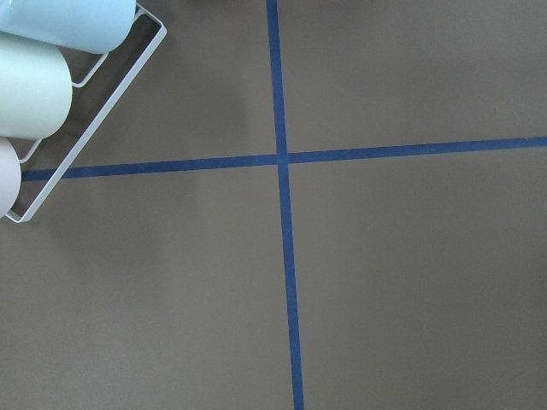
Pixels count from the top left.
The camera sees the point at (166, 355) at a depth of 0.371 m.
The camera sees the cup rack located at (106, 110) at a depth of 0.354 m.
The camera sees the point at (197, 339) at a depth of 0.371 m.
